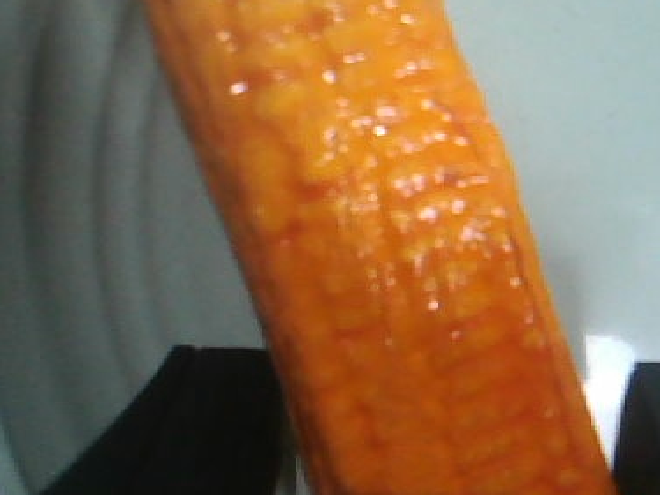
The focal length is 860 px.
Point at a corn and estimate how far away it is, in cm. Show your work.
Position in the image: (361, 177)
Edges: (256, 304), (523, 214)
Span in pixels = √((523 - 256)² + (304 - 214)²) = 282 px
True span ≈ 3.2 cm
Distance from the camera = focal length × true span / span in pixels = 860 × 3.2 / 282 = 9.8 cm
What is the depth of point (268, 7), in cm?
9.4
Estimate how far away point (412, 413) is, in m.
0.094
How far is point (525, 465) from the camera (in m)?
0.097
